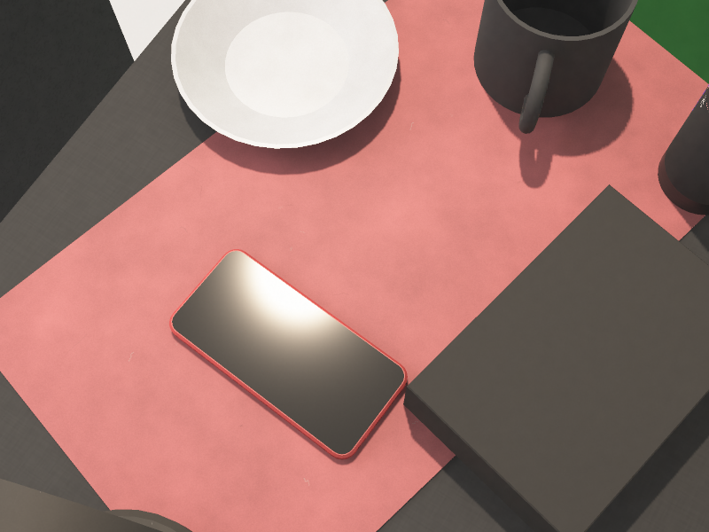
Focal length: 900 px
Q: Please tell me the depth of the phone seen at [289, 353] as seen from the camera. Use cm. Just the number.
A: 54.2
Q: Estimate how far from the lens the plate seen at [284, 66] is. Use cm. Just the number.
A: 62.2
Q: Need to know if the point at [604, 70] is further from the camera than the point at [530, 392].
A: yes
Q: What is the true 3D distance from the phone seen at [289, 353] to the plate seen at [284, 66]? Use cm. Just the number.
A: 20.7
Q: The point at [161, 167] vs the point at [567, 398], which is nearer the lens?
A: point at [567, 398]
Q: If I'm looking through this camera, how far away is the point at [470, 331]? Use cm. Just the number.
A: 50.7
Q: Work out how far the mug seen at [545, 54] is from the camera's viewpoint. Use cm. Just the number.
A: 53.8
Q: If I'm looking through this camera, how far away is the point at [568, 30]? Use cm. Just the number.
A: 63.1
